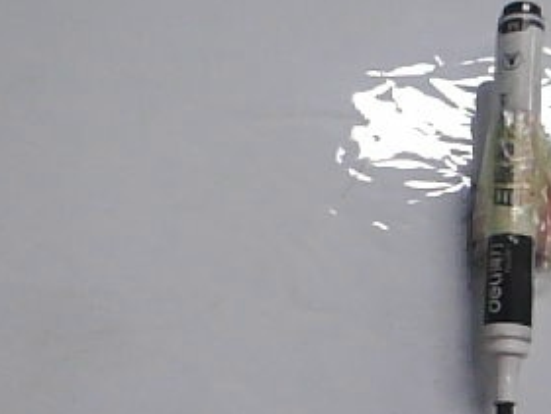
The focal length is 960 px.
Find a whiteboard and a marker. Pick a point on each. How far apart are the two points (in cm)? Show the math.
Whiteboard: at (75, 157), depth ≈ 32.9 cm
Marker: at (506, 201), depth ≈ 29.6 cm
Offset in the image plane ≈ 14.1 cm
Depth offset = 32.9 - 29.6 = 3.3 cm
Distance = √(offset in the image plane² + depth offset²) = √(14.1² + 3.3²) = 14.5 cm
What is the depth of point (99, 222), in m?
0.321
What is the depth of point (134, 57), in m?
0.341
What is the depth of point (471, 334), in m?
0.309
